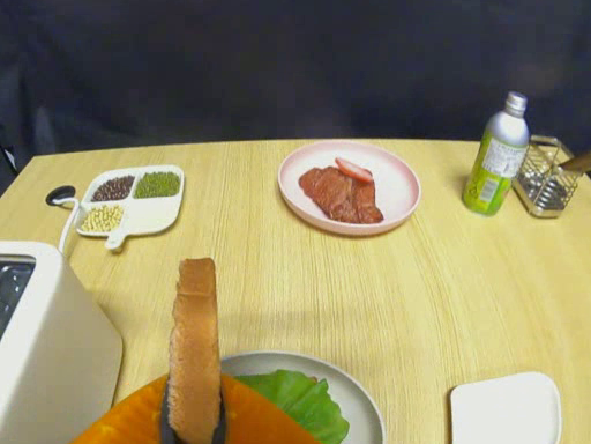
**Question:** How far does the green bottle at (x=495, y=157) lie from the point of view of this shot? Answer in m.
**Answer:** 0.461 m

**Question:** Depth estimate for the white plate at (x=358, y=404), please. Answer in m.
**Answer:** 0.299 m

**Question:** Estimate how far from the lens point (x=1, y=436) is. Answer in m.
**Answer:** 0.126 m

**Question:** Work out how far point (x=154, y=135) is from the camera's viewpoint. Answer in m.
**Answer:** 0.802 m

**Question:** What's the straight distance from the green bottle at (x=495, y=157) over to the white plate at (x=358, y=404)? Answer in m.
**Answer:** 0.387 m

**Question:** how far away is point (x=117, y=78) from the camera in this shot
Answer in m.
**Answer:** 0.694 m

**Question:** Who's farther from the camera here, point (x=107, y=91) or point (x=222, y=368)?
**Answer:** Point (x=107, y=91)

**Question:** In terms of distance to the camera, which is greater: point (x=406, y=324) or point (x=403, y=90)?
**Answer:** Point (x=403, y=90)

